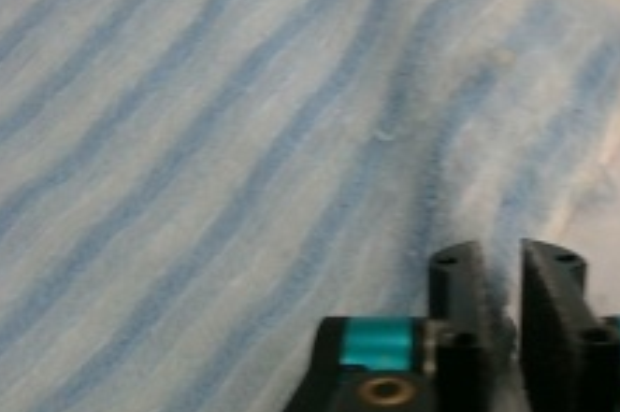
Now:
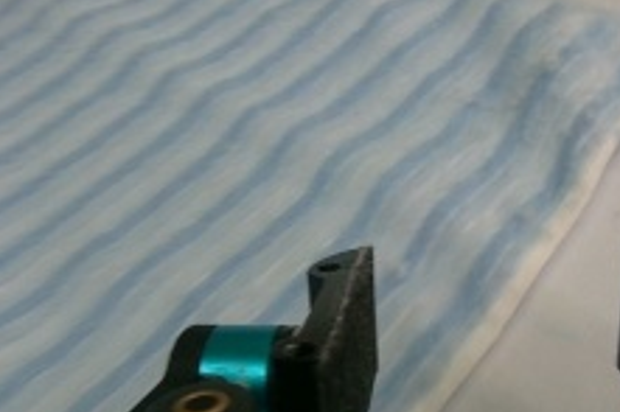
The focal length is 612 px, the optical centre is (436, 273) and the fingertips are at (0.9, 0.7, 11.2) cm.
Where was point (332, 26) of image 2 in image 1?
[148, 20]
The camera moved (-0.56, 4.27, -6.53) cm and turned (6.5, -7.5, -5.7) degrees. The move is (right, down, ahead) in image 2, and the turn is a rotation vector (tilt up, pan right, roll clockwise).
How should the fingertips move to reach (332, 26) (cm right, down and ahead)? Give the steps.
Same point in image 1: (148, 20)
Lens distortion: small
With the camera's turn undone = (148, 20) rotated by (-6.5, 7.5, 5.7) degrees = (270, 87)
Shift in x = 270 − 332 = -62 px
Pixels from centre = 270 − 436 = -166 px
Depth = (focal length × move right − pixels from centre × move ahead) / shift = (612 × (-0.56) − (-166) × (-6.53)) / (-62) = (-342.72 − 1083.98) / (-62) = -1426.7 / (-62) = 23.0 cm
Right of the camera = (x − centre x) × depth / focal length = (332 − 436) × 23.0 / 612 = -3.9 cm
Down from the camera = (y − centre y) × depth / focal length = (26 − 273) × 23.0 / 612 = -9.3 cm
From the fingertips = (right, down, depth) − fingertips = (-3.9, -9.3, 23.0) − (0.9, 0.7, 11.2) = (-4.8, -10.0, 11.8) cm
Between the fingers? no
